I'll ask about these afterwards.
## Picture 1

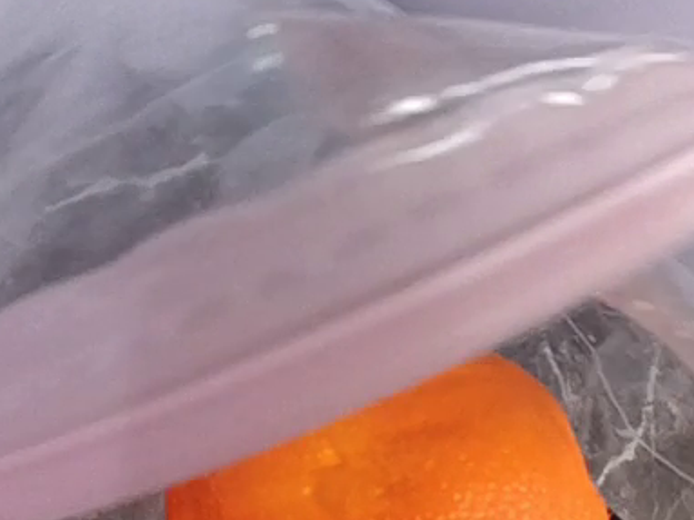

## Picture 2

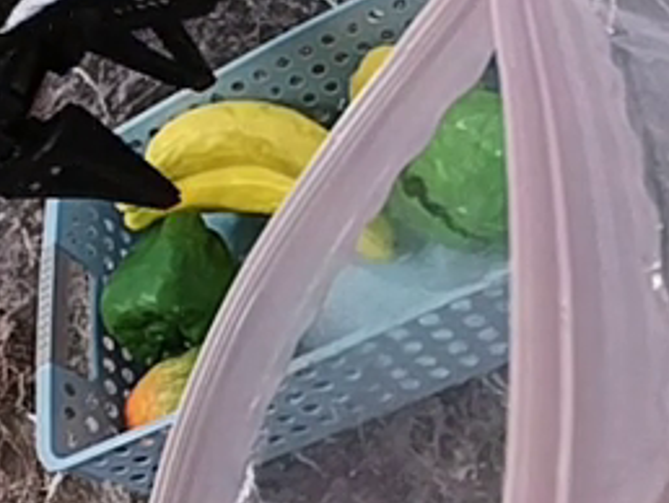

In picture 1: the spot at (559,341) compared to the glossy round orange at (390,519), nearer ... The glossy round orange at (390,519)
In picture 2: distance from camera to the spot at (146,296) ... 45.2cm
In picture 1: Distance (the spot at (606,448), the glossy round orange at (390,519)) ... 34.6cm
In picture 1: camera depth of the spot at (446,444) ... 7.8cm
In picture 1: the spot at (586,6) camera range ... 48.9cm
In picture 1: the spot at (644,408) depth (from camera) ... 39.8cm
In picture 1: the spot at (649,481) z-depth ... 36.0cm
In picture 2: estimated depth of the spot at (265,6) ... 66.5cm
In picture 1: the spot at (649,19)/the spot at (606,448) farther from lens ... The spot at (649,19)
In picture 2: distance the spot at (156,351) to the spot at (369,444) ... 12.7cm
